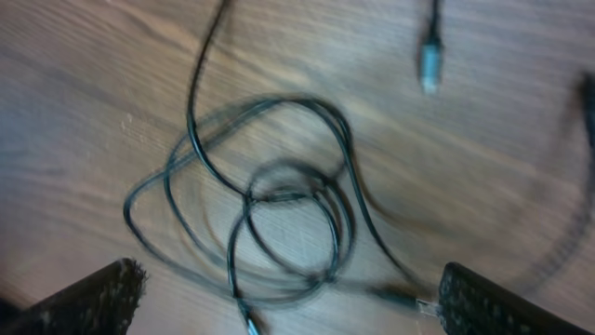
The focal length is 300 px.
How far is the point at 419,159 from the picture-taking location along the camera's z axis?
0.202 metres

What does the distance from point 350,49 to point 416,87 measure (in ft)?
0.163

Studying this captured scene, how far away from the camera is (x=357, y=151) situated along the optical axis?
0.211 m

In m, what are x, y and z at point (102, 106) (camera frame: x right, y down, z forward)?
(-0.166, -0.051, 0.258)

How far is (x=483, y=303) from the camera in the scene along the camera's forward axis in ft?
0.239

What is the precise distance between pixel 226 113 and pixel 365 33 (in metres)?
0.114

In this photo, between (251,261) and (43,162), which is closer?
(251,261)

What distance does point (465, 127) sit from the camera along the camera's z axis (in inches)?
7.49

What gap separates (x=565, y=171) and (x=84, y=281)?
0.798 ft

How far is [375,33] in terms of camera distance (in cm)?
19.1

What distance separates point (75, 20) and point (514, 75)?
0.324m

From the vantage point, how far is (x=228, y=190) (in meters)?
0.246

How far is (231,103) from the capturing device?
227 mm

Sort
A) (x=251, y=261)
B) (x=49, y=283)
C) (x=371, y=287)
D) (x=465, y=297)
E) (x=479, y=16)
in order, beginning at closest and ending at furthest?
(x=465, y=297) < (x=479, y=16) < (x=371, y=287) < (x=251, y=261) < (x=49, y=283)

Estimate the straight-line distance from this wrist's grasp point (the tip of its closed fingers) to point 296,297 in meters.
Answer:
0.177

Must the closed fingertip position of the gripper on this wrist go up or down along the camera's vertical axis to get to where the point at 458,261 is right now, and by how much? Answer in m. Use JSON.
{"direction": "down", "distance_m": 0.032}

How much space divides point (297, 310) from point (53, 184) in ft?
0.876

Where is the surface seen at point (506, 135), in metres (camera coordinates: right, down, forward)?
(0.131, -0.019, 0.185)

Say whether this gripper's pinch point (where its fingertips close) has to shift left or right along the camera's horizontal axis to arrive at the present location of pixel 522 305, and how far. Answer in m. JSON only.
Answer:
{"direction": "right", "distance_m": 0.050}

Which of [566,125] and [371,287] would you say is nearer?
[566,125]

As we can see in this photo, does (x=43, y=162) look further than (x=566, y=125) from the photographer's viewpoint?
Yes

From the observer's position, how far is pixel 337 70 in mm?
202

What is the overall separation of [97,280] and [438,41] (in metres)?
0.202

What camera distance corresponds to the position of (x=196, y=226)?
10.37 inches

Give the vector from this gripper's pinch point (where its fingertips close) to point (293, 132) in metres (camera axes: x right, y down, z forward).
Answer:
(-0.001, -0.059, 0.125)

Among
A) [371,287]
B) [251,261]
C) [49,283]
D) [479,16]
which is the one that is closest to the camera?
[479,16]

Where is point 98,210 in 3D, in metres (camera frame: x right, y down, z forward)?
(-0.190, 0.044, 0.290)
